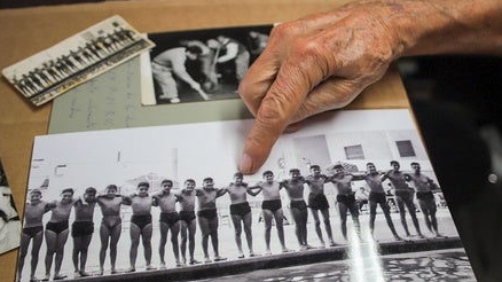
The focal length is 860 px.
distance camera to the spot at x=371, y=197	22.8 in
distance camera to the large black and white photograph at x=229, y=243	21.6 in
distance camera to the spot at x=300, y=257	21.5 in
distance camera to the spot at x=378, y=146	23.8 in
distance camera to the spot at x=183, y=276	21.1 in
